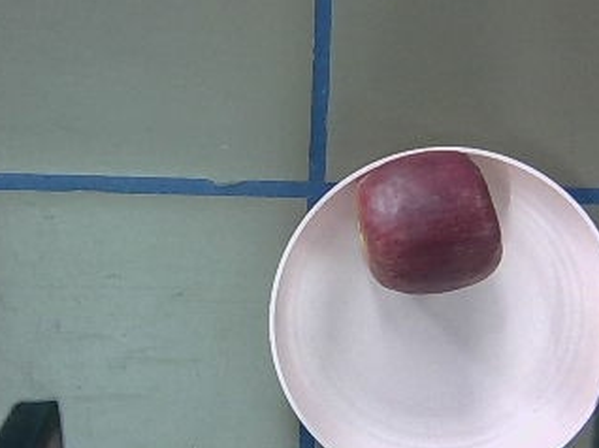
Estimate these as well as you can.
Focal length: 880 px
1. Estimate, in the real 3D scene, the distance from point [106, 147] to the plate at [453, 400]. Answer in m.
0.253
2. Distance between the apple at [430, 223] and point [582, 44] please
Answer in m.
0.158
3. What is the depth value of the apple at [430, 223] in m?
0.447
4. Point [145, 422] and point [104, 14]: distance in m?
0.244
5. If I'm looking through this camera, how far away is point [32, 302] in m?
0.521
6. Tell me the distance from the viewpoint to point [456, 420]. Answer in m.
0.530
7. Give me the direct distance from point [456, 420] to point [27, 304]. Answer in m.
0.265
